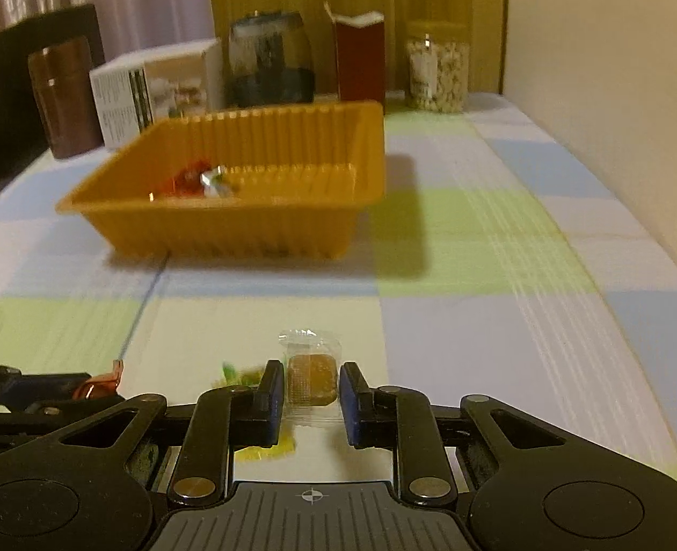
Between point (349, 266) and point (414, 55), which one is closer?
point (349, 266)

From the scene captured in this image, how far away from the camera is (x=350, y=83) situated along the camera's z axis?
1.713 feet

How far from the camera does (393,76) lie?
0.64 m

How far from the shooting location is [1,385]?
0.14 meters

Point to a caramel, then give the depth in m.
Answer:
[311, 379], 0.136 m

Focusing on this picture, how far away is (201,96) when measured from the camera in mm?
496

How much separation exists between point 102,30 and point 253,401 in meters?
1.74

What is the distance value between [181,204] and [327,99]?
450 millimetres

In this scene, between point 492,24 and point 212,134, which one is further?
point 492,24

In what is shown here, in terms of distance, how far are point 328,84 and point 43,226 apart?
1.659 ft

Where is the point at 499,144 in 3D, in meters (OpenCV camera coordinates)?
(0.213, -0.170, 0.479)

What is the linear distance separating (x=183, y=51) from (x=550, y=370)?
22.46 inches

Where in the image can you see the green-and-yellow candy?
(248,379)

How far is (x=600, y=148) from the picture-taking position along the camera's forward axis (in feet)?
1.31

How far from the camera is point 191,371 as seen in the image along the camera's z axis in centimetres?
23.1

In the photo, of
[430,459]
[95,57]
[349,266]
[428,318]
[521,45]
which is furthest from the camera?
[95,57]

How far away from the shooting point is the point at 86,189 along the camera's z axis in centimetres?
30.7

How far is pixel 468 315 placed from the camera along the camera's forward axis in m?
0.26

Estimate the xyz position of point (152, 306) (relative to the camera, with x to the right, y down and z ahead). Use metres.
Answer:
(-0.139, 0.023, 0.278)
